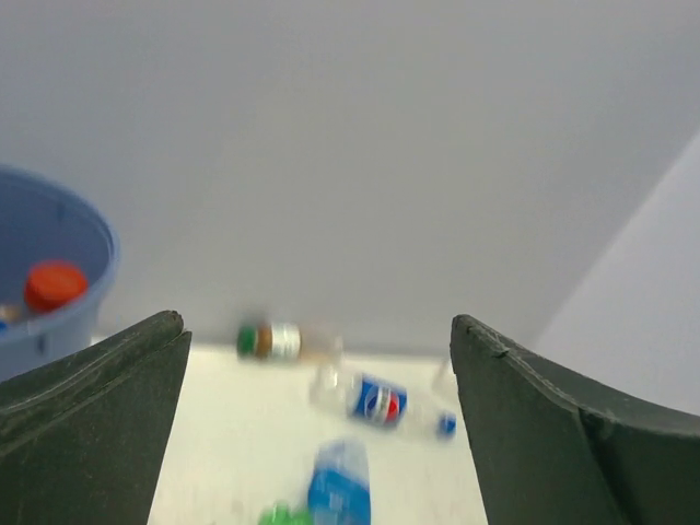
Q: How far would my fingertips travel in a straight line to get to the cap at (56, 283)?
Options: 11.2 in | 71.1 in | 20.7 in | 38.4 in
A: 11.2 in
